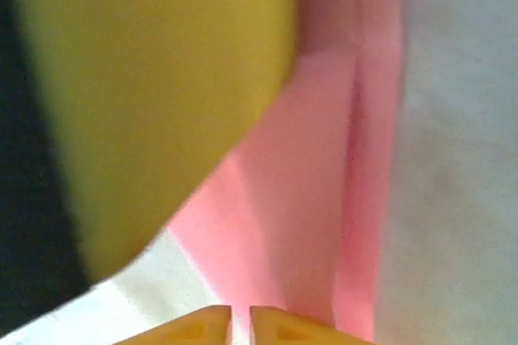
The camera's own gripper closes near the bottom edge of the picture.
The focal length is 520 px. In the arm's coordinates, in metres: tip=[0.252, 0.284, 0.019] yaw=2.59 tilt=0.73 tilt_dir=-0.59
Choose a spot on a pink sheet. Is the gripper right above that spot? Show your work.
Pink sheet: pixel (279, 229)
Where the gripper would land: (272, 306)
Error right in the image ≈ 0.002 m
Error up in the image ≈ 0.019 m
Image right, in the arm's axes = (cos(yaw), sin(yaw)) = (cos(2.59), sin(2.59)) = (-0.852, 0.524)
Image up, in the arm's axes = (-sin(yaw), cos(yaw)) = (-0.524, -0.852)
Move = error right × image right + error up × image up = 0.002 × (-0.852, 0.524) + 0.019 × (-0.524, -0.852) = (-0.012, -0.015) m
Target = tip + move = (0.252, 0.284) + (-0.012, -0.015) = (0.240, 0.269) m
Length of the move = √((-0.012)² + (-0.015)²) = 0.019 m
Lined up (within 0.02 m)? 0.019 < 0.02, so yes
